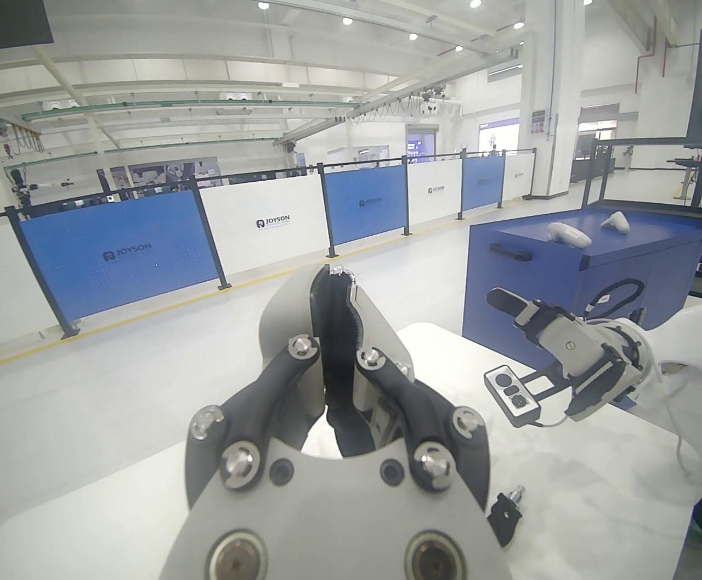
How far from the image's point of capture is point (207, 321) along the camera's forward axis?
7.376 feet

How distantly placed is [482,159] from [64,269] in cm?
552.4

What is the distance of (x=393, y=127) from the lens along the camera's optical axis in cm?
578.7

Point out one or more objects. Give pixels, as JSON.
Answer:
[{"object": "black cable", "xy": [334, 340]}]

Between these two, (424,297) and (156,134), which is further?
(156,134)

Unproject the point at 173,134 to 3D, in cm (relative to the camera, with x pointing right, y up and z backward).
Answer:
(-321.9, 296.2, -484.3)

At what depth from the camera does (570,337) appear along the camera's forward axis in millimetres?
251

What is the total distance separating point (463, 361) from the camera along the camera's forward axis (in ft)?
1.956

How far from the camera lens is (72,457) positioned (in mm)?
1100

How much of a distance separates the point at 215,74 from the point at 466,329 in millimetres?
6052

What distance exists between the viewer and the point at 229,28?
13.078 feet

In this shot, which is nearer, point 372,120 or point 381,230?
point 381,230

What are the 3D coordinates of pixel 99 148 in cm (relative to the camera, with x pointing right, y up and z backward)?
(-444.5, 258.5, -449.2)

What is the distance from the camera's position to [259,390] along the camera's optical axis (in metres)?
0.078

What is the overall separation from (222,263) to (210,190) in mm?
758

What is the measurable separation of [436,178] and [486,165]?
1139 millimetres

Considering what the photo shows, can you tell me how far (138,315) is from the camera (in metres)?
2.541
